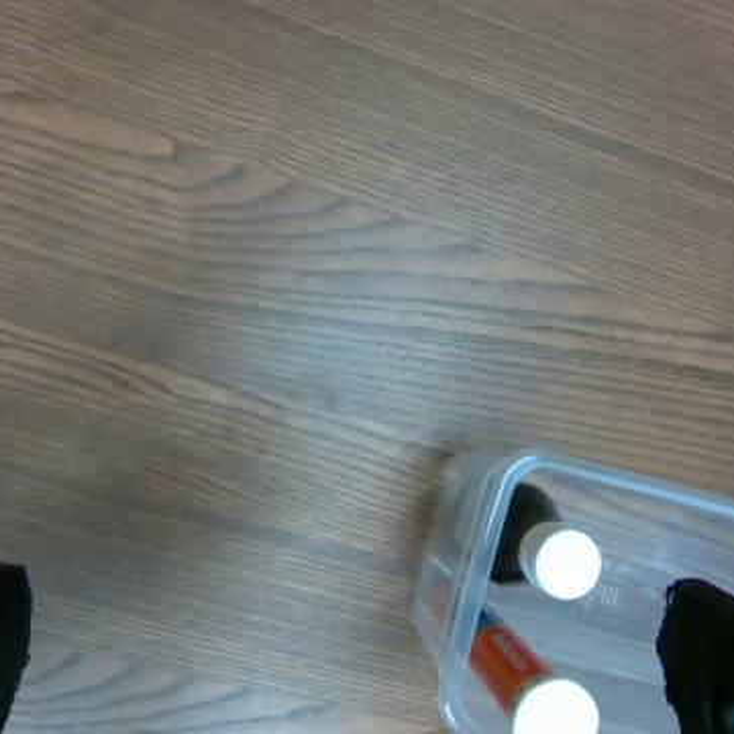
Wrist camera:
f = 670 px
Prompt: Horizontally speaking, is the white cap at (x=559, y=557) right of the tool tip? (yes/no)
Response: yes

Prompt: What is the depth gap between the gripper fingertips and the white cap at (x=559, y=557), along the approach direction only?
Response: about 14.6 centimetres

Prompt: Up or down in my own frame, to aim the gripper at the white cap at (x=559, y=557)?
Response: down

